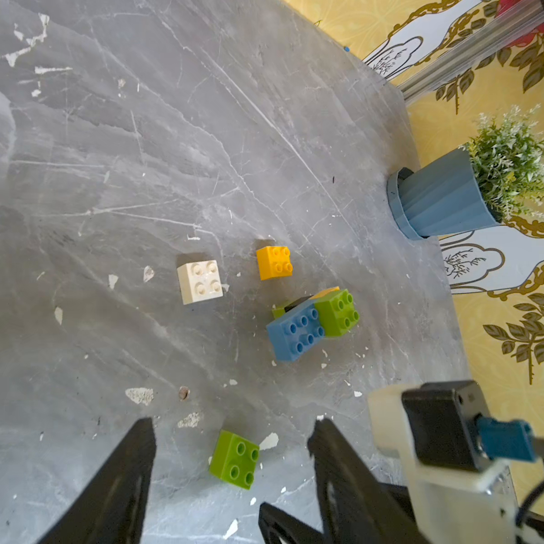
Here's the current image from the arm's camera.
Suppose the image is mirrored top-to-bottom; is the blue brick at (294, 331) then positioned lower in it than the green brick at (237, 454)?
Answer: yes
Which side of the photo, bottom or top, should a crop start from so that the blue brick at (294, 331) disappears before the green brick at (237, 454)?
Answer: top
